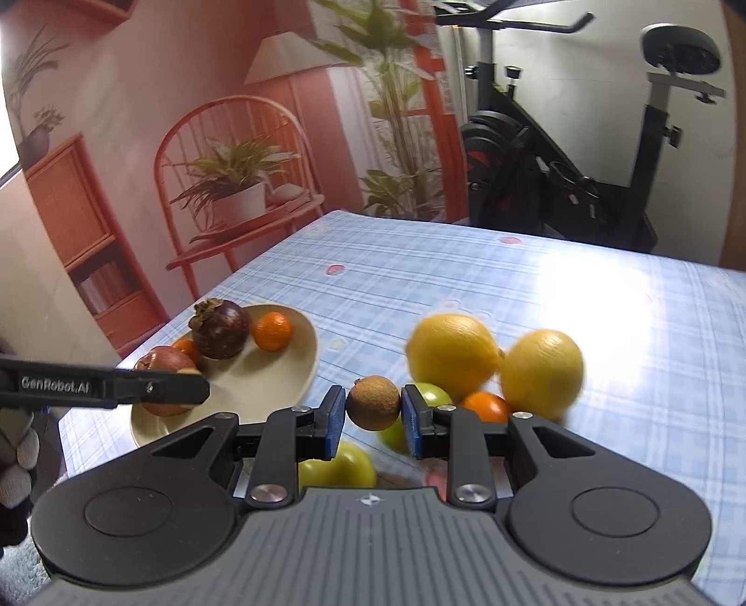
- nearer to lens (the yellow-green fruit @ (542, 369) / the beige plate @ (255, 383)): yellow-green fruit
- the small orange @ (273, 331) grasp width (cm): 3.9
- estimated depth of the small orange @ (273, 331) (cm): 31.1
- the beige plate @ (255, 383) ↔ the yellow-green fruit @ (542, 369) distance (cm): 23.3
